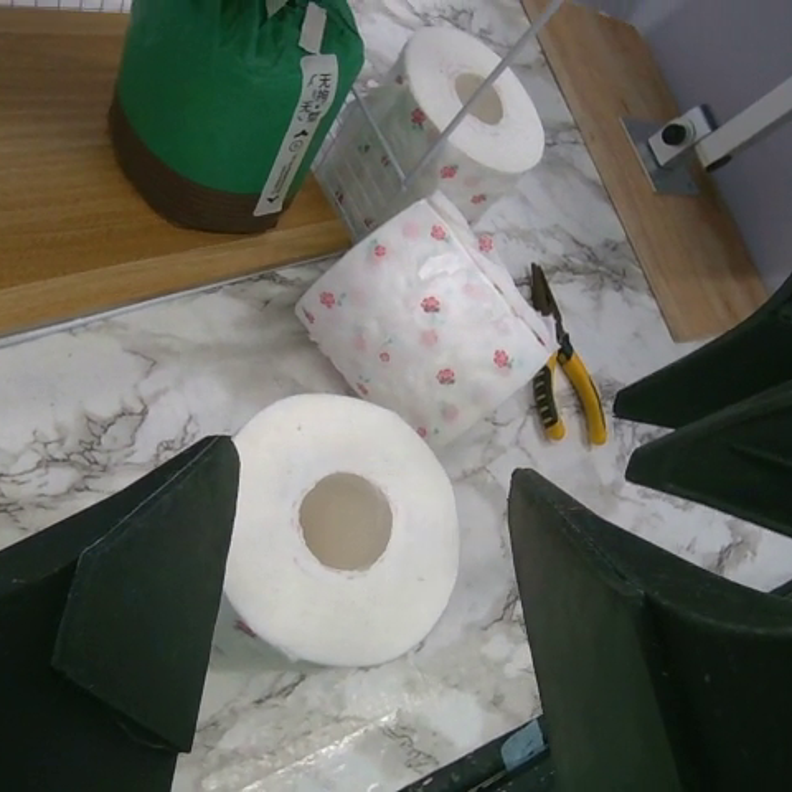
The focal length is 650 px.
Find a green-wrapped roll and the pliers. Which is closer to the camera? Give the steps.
Green-wrapped roll: pixel (231, 86), depth: about 29.6 cm
Pliers: pixel (598, 436), depth: about 51.1 cm
Depths: 29.6 < 51.1
Closer: green-wrapped roll
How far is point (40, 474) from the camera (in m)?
0.302
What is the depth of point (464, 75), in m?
0.406
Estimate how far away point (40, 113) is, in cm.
35.3
